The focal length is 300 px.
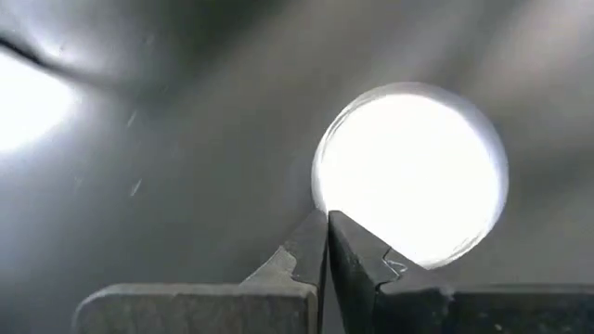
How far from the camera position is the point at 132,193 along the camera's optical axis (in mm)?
184

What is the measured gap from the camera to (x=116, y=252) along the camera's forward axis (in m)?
0.18

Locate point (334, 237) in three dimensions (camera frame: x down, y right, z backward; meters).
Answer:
(0.020, 0.010, -0.087)

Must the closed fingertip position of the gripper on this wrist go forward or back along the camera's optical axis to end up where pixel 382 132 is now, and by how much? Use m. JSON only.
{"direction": "forward", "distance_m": 0.039}

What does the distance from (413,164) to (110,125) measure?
186 mm

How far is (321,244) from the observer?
76 mm

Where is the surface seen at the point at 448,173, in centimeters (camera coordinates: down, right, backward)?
(0.2, 7.4, -14.8)

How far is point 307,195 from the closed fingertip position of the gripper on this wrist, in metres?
0.07

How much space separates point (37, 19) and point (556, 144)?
0.35 metres

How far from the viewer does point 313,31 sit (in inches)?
7.81

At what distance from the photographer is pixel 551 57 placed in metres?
0.18

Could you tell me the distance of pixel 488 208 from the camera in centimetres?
15.2

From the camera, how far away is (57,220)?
7.24 inches

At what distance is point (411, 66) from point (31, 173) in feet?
0.83

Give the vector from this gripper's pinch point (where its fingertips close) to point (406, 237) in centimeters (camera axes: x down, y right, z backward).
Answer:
(1.3, 4.1, -3.4)

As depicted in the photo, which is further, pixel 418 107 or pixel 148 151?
pixel 148 151

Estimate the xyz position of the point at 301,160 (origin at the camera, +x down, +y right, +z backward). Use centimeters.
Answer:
(-0.6, 0.1, -18.2)

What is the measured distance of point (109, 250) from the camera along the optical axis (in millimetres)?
178

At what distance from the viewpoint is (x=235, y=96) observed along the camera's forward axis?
19.3cm

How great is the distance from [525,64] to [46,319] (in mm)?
326

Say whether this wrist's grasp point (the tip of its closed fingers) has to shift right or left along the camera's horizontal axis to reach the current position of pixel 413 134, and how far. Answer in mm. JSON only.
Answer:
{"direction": "right", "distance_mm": 47}

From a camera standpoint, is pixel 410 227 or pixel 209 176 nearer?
pixel 410 227

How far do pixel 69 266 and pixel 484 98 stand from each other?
0.889ft

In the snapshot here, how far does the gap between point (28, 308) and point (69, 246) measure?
0.04 metres
